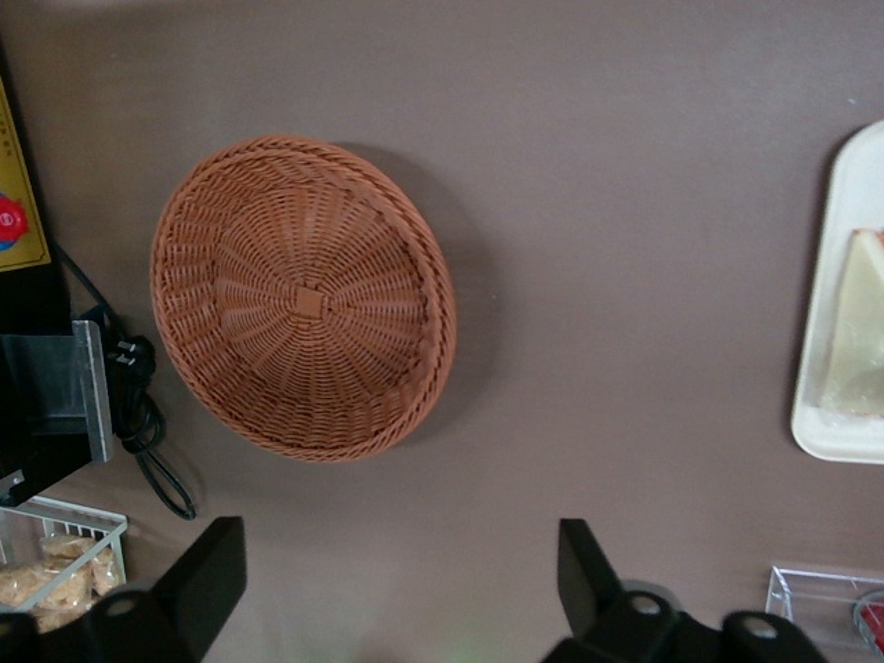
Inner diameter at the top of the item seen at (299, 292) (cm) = 27 cm
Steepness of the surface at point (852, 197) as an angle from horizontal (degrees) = 1°
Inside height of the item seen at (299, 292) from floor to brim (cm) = 4 cm
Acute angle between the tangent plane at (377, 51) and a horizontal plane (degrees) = 0°
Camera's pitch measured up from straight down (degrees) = 22°
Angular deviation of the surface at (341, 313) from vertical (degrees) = 90°
